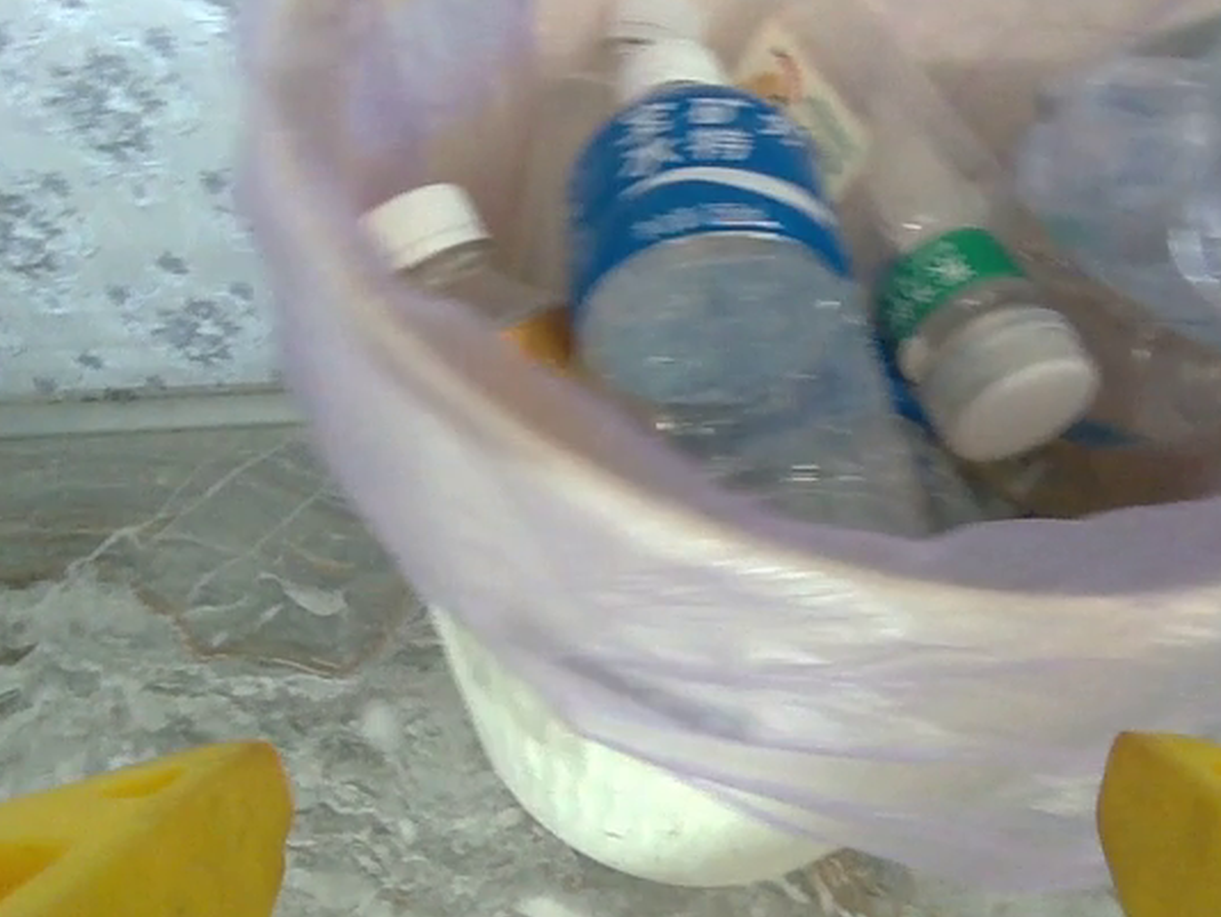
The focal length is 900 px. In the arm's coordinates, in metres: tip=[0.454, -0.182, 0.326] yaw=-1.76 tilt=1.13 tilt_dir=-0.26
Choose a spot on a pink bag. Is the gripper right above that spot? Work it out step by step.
Pink bag: pixel (849, 657)
Where the gripper would land: below the picture
Error right in the picture ≈ 0.026 m
Error up in the picture ≈ 0.026 m
Picture right, in the arm's axes = (cos(yaw), sin(yaw)) = (cos(-1.76), sin(-1.76)) = (-0.188, -0.982)
Picture up, in the arm's axes = (-sin(yaw), cos(yaw)) = (0.982, -0.188)
Move = error right × picture right + error up × picture up = 0.026 × (-0.188, -0.982) + 0.026 × (0.982, -0.188) = (0.021, -0.030) m
Target = tip + move = (0.454, -0.182) + (0.021, -0.030) = (0.475, -0.212) m
Length of the move = √(0.021² + (-0.030)²) = 0.037 m
Lined up (within 0.02 m)? 0.037 ≥ 0.02, so no
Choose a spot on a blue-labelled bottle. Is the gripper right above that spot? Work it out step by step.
Blue-labelled bottle: pixel (712, 245)
Where the gripper would land: below the picture
Error right in the picture ≈ 0.008 m
Error up in the picture ≈ 0.113 m
Picture right, in the arm's axes = (cos(yaw), sin(yaw)) = (cos(-1.76), sin(-1.76)) = (-0.188, -0.982)
Picture up, in the arm's axes = (-sin(yaw), cos(yaw)) = (0.982, -0.188)
Move = error right × picture right + error up × picture up = 0.008 × (-0.188, -0.982) + 0.113 × (0.982, -0.188) = (0.109, -0.029) m
Target = tip + move = (0.454, -0.182) + (0.109, -0.029) = (0.563, -0.211) m
Length of the move = √(0.109² + (-0.029)²) = 0.113 m
Lined up (within 0.02 m)? 0.113 ≥ 0.02, so no
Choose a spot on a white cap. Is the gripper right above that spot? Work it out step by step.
White cap: pixel (986, 348)
Where the gripper would land: below the picture
Error right in the picture ≈ 0.080 m
Error up in the picture ≈ 0.124 m
Picture right, in the arm's axes = (cos(yaw), sin(yaw)) = (cos(-1.76), sin(-1.76)) = (-0.188, -0.982)
Picture up, in the arm's axes = (-sin(yaw), cos(yaw)) = (0.982, -0.188)
Move = error right × picture right + error up × picture up = 0.080 × (-0.188, -0.982) + 0.124 × (0.982, -0.188) = (0.107, -0.102) m
Target = tip + move = (0.454, -0.182) + (0.107, -0.102) = (0.561, -0.284) m
Length of the move = √(0.107² + (-0.102)²) = 0.148 m
Lined up (within 0.02 m)? 0.148 ≥ 0.02, so no
